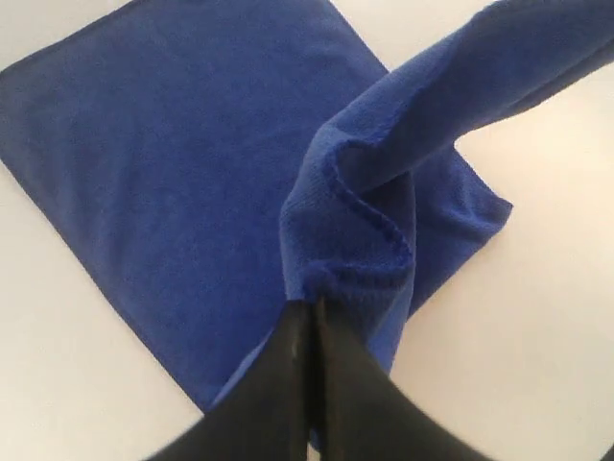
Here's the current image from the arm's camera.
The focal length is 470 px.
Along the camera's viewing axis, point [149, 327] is 33.4 cm out.
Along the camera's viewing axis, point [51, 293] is 33.6 cm out.
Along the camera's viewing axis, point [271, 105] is 38.1 cm out.
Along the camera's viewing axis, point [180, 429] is 33.1 cm out.
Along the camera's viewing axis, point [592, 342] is 40.3 cm out.
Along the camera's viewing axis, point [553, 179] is 44.0 cm out.
